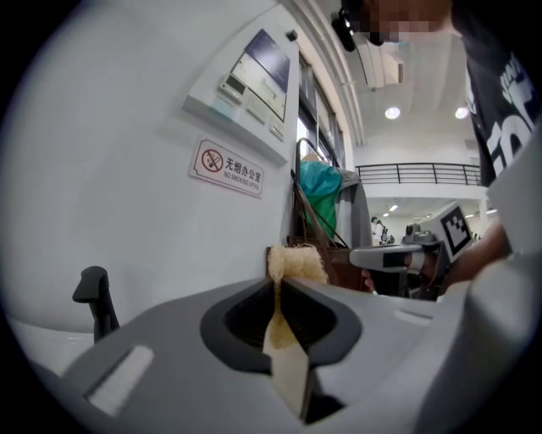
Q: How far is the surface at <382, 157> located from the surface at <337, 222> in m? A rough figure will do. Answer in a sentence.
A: I'd say 4.92 metres.
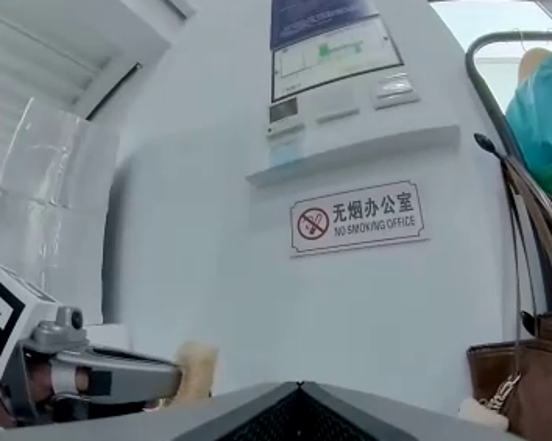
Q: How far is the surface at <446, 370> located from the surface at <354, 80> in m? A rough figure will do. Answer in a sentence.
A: I'd say 0.56 metres.
